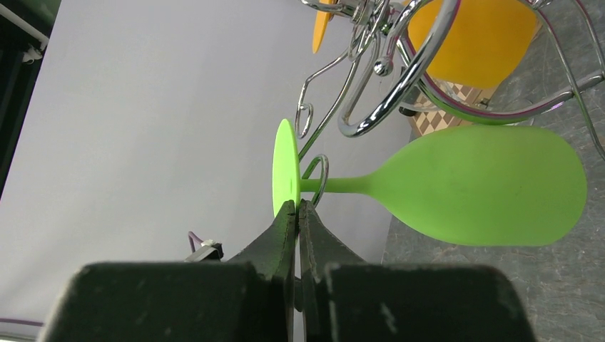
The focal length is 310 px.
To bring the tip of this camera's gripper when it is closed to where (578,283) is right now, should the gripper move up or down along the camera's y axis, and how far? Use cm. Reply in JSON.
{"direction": "down", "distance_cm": 10.2}

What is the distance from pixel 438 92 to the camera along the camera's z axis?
7.34 inches

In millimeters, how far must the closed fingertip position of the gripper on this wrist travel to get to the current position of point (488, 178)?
98

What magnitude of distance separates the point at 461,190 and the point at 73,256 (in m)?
0.87

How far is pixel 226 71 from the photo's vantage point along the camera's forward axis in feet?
2.61

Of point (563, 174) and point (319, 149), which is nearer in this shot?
point (563, 174)

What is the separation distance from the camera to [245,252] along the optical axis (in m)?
0.09

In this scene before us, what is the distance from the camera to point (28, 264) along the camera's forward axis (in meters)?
0.71

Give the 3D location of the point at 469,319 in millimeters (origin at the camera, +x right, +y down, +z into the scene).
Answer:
(17, 15, 30)

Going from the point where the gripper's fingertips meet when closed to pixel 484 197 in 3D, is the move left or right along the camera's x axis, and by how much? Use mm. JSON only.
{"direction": "right", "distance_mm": 95}

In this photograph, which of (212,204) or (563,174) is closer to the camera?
(563,174)

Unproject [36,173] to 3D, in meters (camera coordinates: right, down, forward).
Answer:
(-0.624, 0.003, 0.720)

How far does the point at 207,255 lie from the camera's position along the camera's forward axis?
1.371 ft

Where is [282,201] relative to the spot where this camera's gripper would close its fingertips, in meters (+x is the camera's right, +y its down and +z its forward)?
(-0.009, -0.001, 0.021)

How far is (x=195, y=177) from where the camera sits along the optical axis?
777 millimetres

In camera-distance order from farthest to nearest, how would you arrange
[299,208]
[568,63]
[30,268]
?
[30,268] → [568,63] → [299,208]

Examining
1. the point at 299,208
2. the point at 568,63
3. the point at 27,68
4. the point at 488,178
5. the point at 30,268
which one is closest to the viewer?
the point at 299,208

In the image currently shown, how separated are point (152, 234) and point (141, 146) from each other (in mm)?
220

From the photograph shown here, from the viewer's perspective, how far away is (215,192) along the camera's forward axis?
78.4cm

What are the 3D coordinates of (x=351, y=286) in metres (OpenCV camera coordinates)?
(0.005, 0.012, 0.033)

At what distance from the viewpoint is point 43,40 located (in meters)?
1.82

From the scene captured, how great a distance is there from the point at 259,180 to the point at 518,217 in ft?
2.23

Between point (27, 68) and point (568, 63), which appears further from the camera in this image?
point (27, 68)

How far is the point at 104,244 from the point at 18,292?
20.8 centimetres

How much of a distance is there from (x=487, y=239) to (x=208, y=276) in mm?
175

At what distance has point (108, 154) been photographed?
74.6 cm

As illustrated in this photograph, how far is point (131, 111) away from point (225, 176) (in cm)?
27.8
